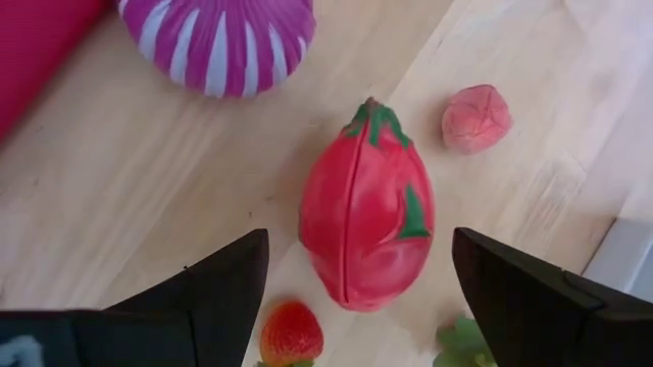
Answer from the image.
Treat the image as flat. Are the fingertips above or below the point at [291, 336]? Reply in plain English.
The fingertips appear above the point at [291, 336] in the image.
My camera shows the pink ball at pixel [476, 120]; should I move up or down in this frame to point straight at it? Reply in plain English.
It has to go up to point at the pink ball at pixel [476, 120].
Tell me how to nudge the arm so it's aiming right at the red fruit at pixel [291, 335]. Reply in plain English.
2.4 centimeters to the left and 3.9 centimeters down to line up with the red fruit at pixel [291, 335].
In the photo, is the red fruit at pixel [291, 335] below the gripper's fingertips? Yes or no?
Yes.
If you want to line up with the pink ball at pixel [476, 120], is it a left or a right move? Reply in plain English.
I'd say right.
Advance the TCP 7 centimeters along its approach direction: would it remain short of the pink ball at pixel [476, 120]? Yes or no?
no
